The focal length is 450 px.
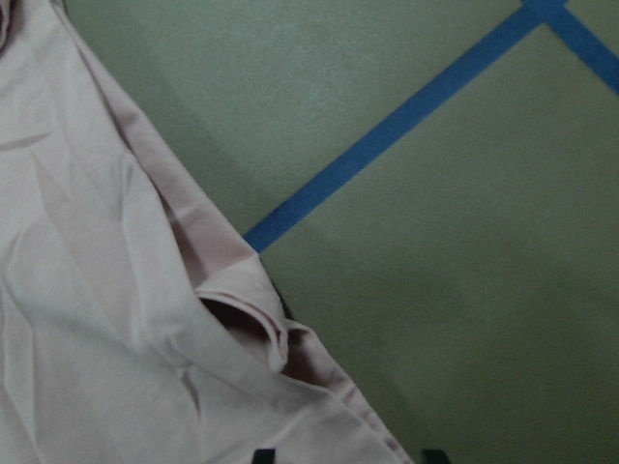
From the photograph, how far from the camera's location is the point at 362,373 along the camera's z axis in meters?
0.165

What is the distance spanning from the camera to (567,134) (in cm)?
16.4

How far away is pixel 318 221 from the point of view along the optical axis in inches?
6.88

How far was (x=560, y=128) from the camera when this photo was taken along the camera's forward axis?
16.5 centimetres

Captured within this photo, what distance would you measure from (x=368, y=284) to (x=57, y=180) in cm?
14.0

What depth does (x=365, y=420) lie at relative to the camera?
0.163 m

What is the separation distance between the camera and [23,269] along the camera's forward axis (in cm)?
19.1

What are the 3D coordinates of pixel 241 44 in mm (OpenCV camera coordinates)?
(-29, -79, 189)

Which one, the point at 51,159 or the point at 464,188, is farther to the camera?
the point at 51,159

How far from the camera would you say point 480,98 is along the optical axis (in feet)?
0.561

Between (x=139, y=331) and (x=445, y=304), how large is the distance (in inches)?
4.68

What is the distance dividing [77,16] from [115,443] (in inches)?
7.36

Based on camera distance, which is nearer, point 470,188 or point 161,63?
point 470,188

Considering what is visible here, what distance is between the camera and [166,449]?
172 mm

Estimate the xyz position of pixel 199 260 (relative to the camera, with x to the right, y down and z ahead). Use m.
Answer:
(-0.045, 0.012, 0.180)

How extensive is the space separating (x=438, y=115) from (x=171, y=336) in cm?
13.4

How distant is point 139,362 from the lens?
0.178 meters

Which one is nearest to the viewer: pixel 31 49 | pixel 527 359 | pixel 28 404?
pixel 527 359

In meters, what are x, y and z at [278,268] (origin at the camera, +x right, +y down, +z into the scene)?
(-0.013, 0.015, 0.175)

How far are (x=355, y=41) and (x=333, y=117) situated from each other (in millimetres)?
33

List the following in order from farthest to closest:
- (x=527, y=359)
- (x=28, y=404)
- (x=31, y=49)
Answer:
(x=31, y=49)
(x=28, y=404)
(x=527, y=359)

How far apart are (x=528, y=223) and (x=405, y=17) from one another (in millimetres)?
94

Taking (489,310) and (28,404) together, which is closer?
(489,310)
